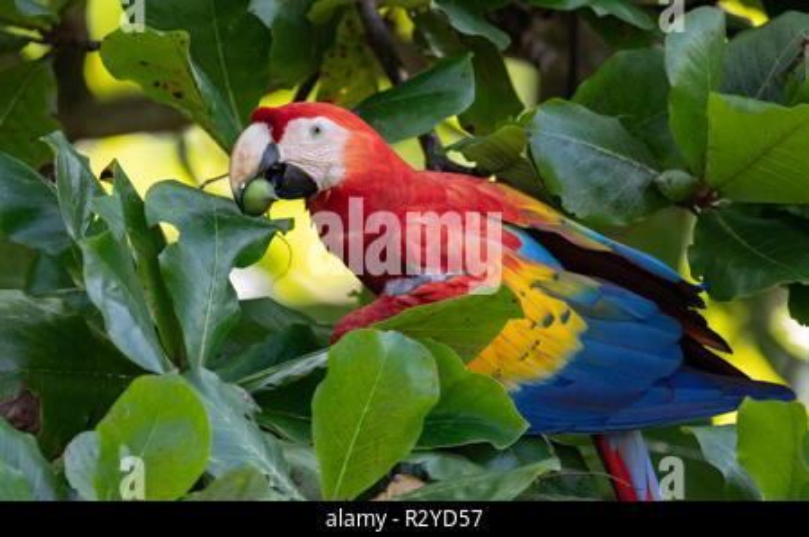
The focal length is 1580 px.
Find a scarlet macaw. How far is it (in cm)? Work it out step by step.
Pixel: (560, 281)
Endpoints: (252, 119), (786, 399)
Size in pixels = √((786 − 252)² + (399 − 119)²) = 603 px
True size ≈ 51.6 cm
Distance = focal length × true size / size in pixels = 1580 × 51.6 / 603 = 135.2 cm
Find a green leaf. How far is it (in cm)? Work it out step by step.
Pixel: (148, 261)
Endpoints: (115, 162), (177, 360)
Size in pixels = √((177 − 115)² + (360 − 162)²) = 207 px
True size ≈ 16.0 cm
Distance = focal length × true size / size in pixels = 1580 × 16.0 / 207 = 122.1 cm
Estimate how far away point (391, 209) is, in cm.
136.5
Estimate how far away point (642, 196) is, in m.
1.412
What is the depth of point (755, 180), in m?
1.353
